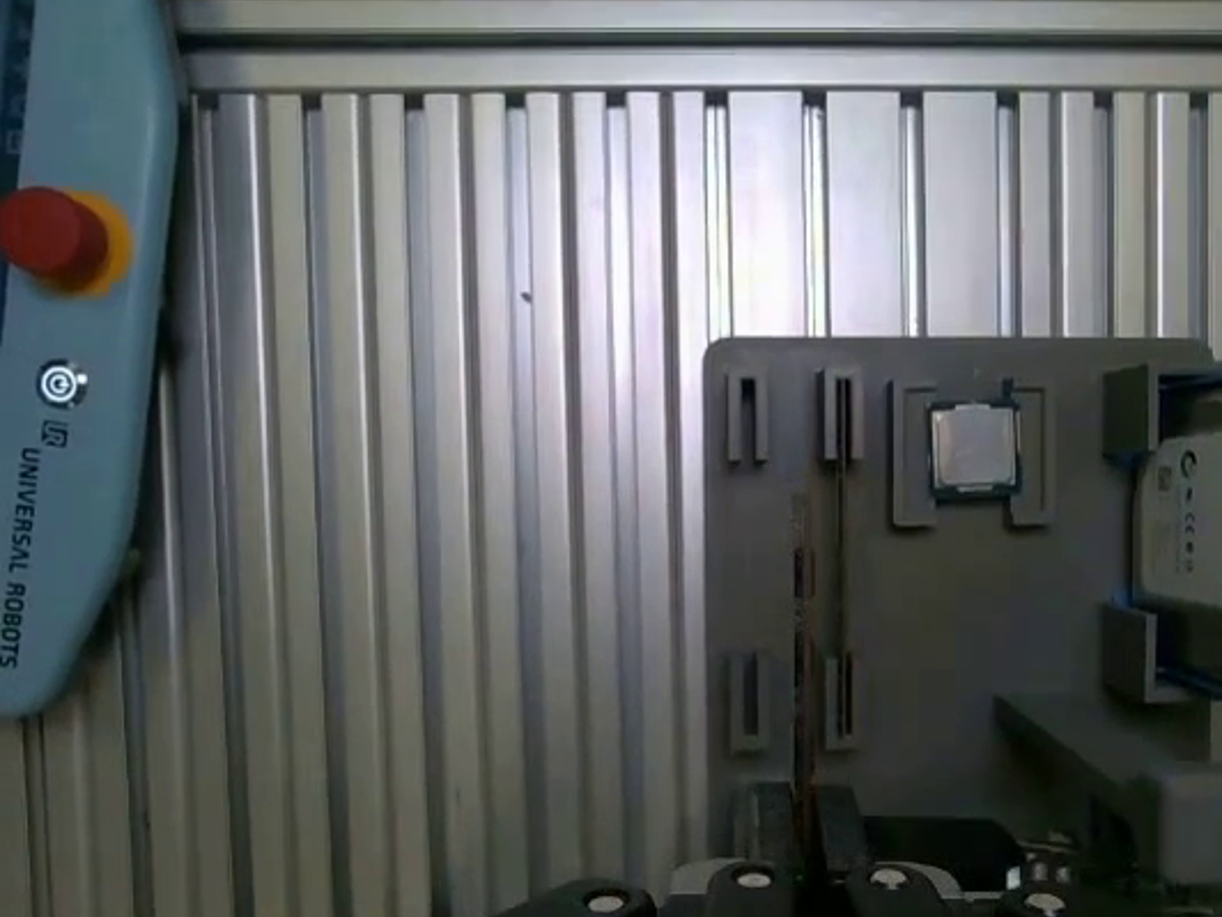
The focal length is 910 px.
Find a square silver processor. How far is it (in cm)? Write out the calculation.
Location: (972, 435)
Edge pixels: (973, 403), (973, 492)
Span in pixels = 492 - 403 = 89 px
True span ≈ 3.4 cm
Distance = focal length × true span / span in pixels = 910 × 3.4 / 89 = 34.8 cm
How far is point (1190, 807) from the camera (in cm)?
23.0
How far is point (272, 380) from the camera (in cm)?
35.4
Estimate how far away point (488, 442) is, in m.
0.359
